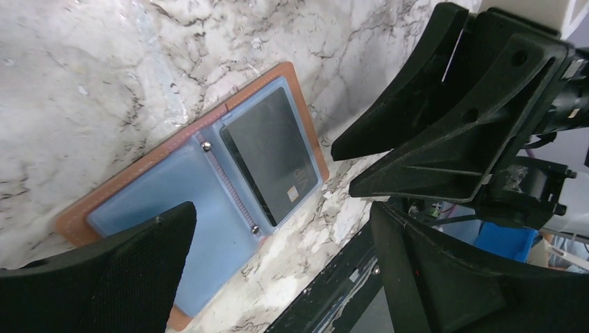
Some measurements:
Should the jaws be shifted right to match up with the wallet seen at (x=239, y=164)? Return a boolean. false
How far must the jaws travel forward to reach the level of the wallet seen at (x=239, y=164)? ~4.1 centimetres
